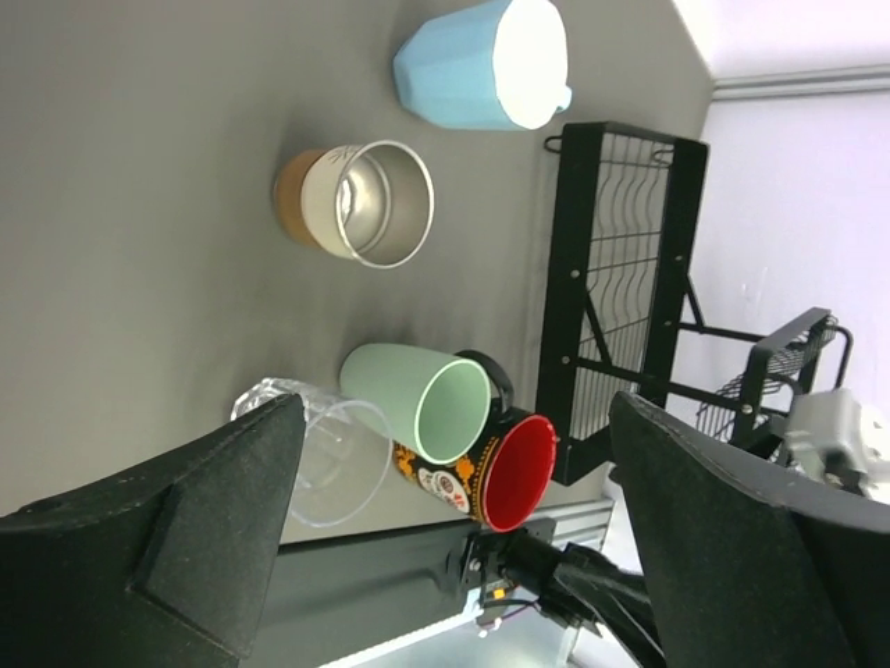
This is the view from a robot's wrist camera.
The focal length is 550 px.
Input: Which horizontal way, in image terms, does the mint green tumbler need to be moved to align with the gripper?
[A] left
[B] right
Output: [B] right
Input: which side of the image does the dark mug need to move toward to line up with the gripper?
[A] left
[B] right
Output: [A] left
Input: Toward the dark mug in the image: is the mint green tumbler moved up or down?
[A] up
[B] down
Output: [B] down
